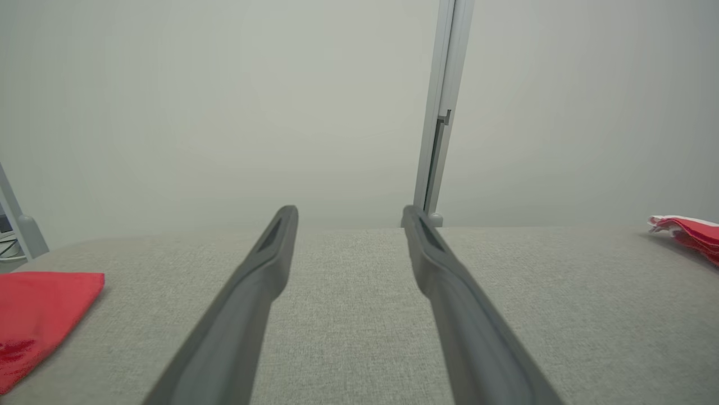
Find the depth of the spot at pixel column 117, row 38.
499 millimeters.
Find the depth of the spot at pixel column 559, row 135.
648 millimeters.
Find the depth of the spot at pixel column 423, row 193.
690 millimeters.
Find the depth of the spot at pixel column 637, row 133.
658 millimeters.
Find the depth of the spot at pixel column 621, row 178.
710 millimeters.
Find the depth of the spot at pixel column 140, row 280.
286 millimeters.
